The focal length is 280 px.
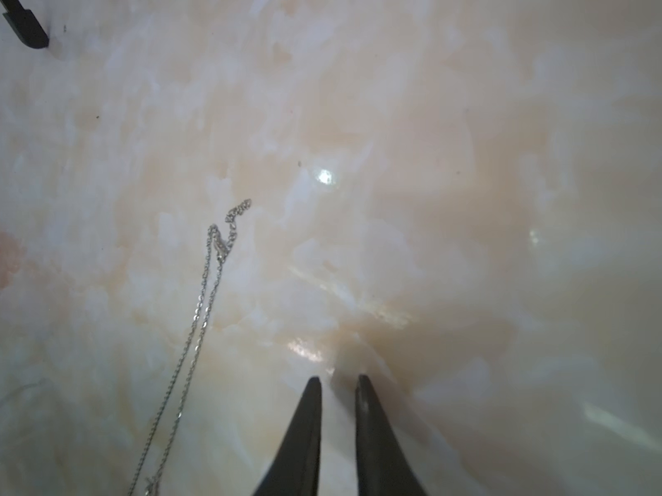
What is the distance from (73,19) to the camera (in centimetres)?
19.3

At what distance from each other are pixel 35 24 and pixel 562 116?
1.076ft

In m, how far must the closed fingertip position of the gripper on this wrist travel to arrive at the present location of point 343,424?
0.01

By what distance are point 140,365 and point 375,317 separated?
14.1 cm

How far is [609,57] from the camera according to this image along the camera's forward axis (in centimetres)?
6.7

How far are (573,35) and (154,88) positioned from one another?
18.3 centimetres

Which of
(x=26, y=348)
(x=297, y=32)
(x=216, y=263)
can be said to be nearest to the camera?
(x=297, y=32)

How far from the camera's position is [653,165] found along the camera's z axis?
0.06 meters

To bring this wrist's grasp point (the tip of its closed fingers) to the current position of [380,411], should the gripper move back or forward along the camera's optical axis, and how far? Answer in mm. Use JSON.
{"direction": "back", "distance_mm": 19}

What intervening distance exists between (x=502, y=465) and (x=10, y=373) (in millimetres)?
358

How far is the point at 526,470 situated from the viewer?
7.7cm

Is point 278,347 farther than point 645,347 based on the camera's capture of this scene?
Yes

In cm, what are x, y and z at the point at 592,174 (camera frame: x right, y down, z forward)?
(6.7, -1.8, 6.9)

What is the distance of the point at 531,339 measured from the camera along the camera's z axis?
7.6 cm

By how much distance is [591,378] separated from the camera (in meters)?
0.07

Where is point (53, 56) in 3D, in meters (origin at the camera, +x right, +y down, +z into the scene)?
(-0.207, -0.133, 0.207)

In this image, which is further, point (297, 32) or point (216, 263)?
point (216, 263)

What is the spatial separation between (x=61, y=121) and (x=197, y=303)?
181 millimetres

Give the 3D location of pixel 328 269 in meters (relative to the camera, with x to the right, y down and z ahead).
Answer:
(-0.001, 0.007, 0.104)

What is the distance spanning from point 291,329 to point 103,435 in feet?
0.52

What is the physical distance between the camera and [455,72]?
0.272 feet

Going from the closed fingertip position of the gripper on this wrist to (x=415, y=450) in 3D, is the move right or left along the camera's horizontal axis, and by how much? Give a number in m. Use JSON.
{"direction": "right", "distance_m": 0.024}

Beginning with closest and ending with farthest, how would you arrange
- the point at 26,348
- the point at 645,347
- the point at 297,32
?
the point at 645,347 → the point at 297,32 → the point at 26,348

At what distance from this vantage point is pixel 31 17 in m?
0.20

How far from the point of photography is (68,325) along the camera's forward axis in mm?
197

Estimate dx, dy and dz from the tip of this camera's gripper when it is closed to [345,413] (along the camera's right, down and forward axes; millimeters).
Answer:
(2, 8, 5)

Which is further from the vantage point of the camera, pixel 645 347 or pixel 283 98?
pixel 283 98
